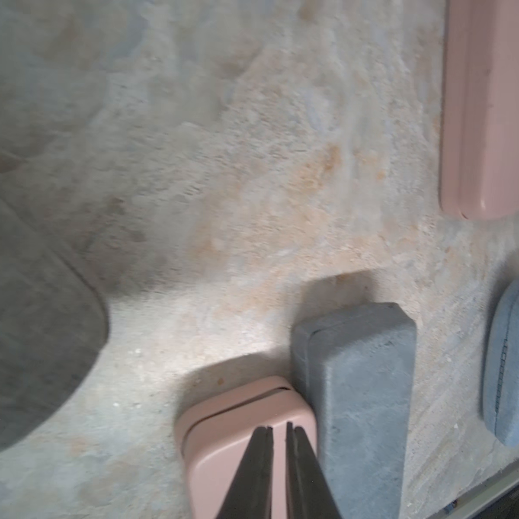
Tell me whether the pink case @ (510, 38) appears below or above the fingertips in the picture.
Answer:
The pink case @ (510, 38) appears above the fingertips in the picture.
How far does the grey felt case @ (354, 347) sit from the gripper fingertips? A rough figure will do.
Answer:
Approximately 62 mm.
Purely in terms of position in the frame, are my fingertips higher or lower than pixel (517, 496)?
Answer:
In the frame, the fingertips appear higher than pixel (517, 496).
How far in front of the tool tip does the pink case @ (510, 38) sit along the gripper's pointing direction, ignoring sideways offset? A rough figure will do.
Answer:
It's 108 mm.
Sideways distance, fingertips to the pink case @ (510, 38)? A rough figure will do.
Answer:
It's 110 mm right.
